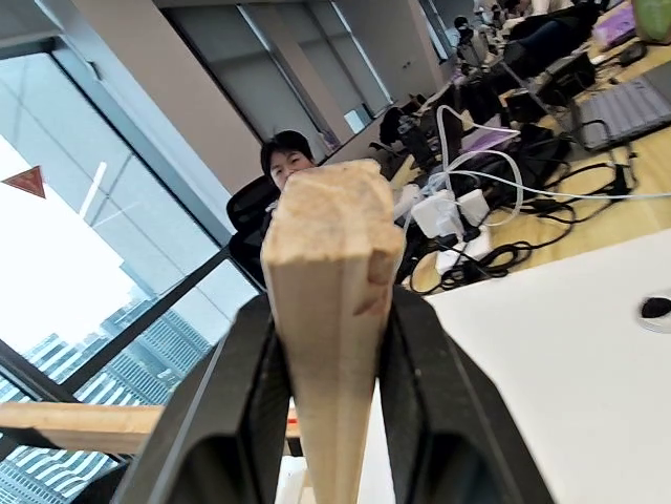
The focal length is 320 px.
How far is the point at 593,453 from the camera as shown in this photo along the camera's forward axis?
24.4 centimetres

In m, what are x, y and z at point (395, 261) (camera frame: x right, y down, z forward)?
(0.012, -0.002, 0.064)

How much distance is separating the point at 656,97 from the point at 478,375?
33.78 inches

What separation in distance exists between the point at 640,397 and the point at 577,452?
0.068 metres

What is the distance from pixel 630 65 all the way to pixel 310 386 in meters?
1.232

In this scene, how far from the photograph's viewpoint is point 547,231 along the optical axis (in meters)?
0.497

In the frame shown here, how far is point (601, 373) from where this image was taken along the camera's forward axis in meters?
0.287

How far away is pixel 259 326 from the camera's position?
0.071 metres

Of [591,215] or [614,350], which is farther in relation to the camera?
[591,215]

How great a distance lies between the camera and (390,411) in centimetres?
7.2

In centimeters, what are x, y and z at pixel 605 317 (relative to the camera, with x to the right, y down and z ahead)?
(27.5, 4.7, 32.4)

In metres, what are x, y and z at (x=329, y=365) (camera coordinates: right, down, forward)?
(-0.001, 0.023, 0.076)

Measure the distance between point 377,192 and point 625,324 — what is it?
0.363m

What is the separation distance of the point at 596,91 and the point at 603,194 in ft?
1.836

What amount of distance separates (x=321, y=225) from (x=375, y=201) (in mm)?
14

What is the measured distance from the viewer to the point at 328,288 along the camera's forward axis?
65 mm

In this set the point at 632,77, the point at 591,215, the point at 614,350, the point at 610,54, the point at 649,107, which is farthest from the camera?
the point at 610,54

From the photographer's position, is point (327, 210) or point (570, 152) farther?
point (570, 152)

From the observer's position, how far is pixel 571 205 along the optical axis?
1.670 ft

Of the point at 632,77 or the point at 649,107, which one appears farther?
the point at 632,77

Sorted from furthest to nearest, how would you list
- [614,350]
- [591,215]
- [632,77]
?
[632,77]
[591,215]
[614,350]

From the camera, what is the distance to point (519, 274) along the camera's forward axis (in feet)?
1.476

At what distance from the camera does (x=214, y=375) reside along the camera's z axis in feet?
0.199
